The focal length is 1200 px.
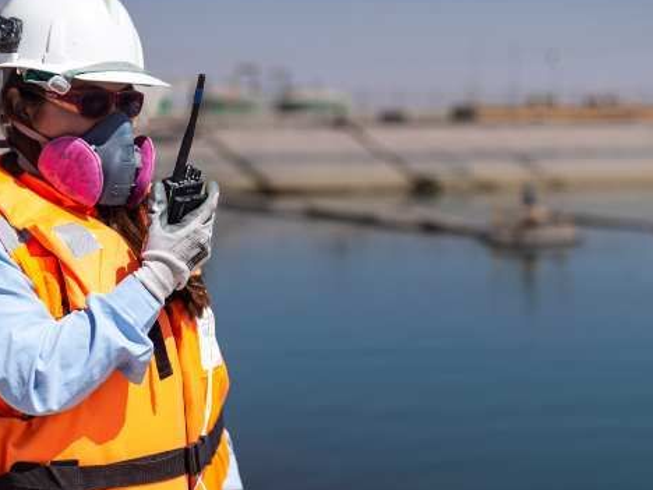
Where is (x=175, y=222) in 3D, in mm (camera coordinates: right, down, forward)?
(-303, -45, 2425)

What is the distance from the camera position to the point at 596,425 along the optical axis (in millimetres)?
11860

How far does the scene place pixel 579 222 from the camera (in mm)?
34167

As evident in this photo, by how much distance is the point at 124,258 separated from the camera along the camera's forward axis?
2.49 metres

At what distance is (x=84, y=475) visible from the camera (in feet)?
7.72

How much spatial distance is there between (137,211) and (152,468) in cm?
57

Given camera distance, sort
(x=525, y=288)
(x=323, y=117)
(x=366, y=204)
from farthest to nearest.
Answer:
(x=323, y=117) → (x=366, y=204) → (x=525, y=288)

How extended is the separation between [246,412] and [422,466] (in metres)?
2.67

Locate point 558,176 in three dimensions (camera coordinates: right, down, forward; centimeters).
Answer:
(1053, -310, 5396)

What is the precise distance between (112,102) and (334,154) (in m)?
49.7

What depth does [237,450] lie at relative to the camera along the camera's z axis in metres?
10.7

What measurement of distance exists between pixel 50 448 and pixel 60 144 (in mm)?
595

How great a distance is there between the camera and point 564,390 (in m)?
13.6

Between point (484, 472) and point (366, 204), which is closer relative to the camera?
point (484, 472)

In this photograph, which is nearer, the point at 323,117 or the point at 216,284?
the point at 216,284

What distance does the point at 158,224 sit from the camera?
241 cm

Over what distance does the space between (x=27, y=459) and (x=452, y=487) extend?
7523 mm

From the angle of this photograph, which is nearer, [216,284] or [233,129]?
[216,284]

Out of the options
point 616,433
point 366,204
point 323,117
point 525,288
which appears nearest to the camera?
point 616,433

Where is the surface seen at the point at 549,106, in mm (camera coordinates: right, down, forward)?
(13234, -8220, 70889)

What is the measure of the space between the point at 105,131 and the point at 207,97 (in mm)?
62955

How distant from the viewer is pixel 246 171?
1897 inches

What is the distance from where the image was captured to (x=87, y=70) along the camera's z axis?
2.46m
